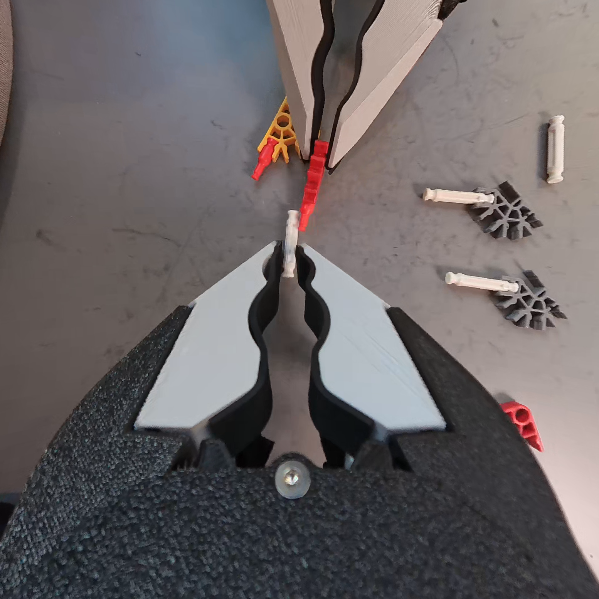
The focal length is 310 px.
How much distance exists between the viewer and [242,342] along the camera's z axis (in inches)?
3.31

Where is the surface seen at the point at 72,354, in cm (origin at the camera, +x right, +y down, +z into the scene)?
(-11.3, 2.7, 15.3)

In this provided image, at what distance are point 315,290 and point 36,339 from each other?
14.6 cm

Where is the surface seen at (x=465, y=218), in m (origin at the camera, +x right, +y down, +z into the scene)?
(0.085, -0.042, 0.159)

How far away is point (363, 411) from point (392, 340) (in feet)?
0.081

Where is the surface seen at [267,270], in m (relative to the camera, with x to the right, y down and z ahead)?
(-0.012, -0.011, 0.115)

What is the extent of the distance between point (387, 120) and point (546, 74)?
0.288ft

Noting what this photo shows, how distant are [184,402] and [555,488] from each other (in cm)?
18.8

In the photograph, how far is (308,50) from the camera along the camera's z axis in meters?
0.113

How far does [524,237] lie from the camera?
0.160 m

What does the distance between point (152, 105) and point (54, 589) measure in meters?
0.184

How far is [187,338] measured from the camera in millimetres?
85

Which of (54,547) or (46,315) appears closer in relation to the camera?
(54,547)

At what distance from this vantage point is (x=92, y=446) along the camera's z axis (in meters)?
0.061

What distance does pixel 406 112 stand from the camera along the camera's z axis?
0.517ft

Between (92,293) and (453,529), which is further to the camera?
(92,293)

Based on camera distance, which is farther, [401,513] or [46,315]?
[46,315]

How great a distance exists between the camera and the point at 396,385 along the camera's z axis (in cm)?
7.4

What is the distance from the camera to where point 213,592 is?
0.043m

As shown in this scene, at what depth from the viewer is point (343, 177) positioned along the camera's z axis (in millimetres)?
157

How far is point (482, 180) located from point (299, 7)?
0.384 feet
